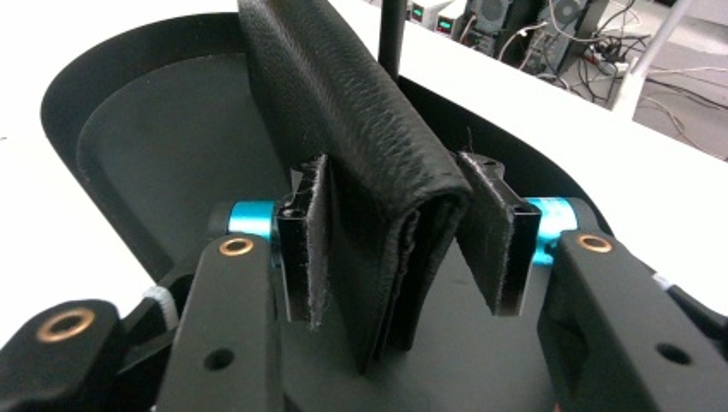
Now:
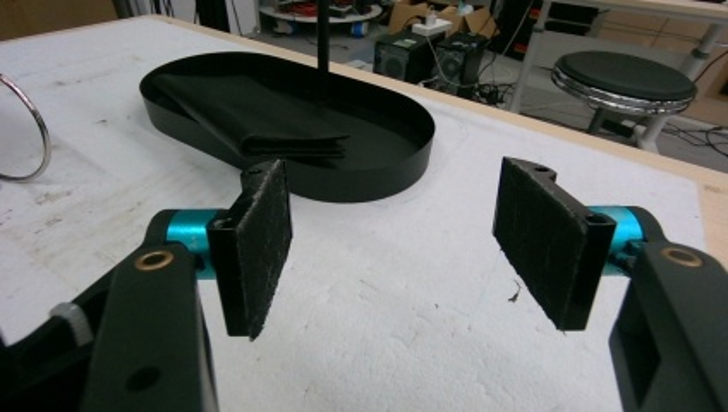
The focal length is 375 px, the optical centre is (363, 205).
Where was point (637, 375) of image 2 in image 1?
on the gripper
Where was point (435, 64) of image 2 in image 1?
[546, 5]
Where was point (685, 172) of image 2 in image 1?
out of view
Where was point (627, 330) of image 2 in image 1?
on the gripper
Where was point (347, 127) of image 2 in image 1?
hidden
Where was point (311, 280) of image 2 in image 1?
out of view
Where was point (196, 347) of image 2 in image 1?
on the gripper
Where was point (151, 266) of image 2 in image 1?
on the gripper
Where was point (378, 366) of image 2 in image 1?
out of view
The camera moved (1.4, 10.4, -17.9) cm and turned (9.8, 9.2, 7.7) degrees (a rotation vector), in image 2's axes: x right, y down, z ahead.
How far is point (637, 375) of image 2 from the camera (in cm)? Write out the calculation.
Match in image 1: it moves with the camera, so can't triangulate
Estimated depth ~ 6.8 cm
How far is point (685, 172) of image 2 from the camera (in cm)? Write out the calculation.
Match in image 1: out of view, so can't triangulate
Estimated depth ~ 35.9 cm
